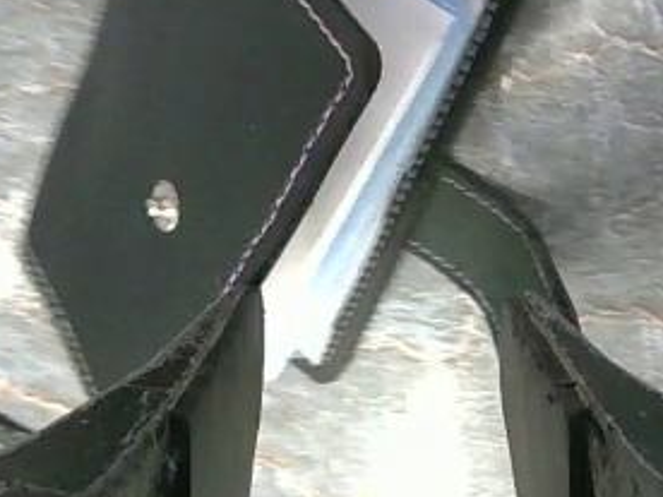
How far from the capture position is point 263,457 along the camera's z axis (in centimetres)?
24.0

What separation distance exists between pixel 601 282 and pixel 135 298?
0.09 meters

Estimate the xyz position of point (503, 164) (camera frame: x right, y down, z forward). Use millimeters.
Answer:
(32, -16, 174)

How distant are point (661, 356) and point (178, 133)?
97 mm

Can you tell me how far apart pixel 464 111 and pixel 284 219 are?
44 mm

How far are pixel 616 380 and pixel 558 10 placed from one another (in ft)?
0.25

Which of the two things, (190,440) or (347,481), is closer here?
(190,440)

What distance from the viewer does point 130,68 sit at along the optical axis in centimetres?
17.5

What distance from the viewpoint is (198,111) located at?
0.16m

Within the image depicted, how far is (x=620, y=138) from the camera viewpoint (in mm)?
160

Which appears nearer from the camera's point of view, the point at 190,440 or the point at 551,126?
the point at 190,440

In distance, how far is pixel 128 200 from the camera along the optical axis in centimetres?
17.9

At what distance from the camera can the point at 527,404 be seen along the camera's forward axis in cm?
11.9

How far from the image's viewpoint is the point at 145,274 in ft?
0.58

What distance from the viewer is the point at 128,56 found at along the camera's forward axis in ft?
0.58

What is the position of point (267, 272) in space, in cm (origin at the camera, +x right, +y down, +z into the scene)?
(-1.0, 0.4, 15.9)

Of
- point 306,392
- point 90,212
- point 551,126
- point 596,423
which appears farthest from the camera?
point 306,392

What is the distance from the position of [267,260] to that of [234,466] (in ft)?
0.15

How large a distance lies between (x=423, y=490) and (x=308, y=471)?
3.2cm

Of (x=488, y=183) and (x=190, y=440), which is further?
(x=488, y=183)

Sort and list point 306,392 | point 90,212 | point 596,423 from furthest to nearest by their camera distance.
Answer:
point 306,392
point 90,212
point 596,423

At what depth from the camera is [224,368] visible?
0.374 ft

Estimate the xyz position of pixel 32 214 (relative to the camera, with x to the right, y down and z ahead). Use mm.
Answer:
(-67, -8, 216)
